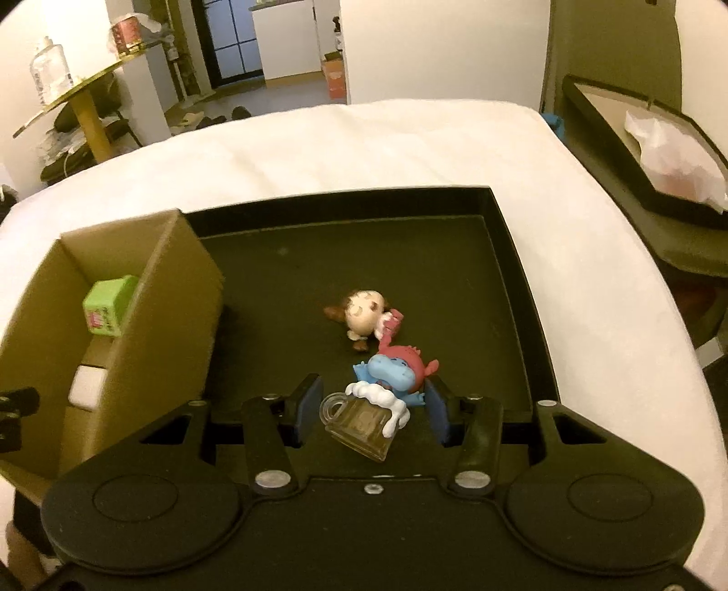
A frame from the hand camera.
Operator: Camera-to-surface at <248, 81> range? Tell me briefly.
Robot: About 2.497 m from the camera.
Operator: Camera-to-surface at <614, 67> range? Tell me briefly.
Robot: About 0.447 m from the camera.
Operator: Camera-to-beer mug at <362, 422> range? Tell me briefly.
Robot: About 0.120 m from the camera.
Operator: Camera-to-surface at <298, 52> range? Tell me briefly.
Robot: About 2.027 m from the camera.
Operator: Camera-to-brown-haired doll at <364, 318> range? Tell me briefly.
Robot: About 0.214 m from the camera.
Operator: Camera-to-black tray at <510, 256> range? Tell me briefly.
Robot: About 0.241 m from the camera.
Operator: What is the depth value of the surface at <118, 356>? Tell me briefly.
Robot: Close to 0.129 m.
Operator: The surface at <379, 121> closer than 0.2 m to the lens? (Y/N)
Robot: N
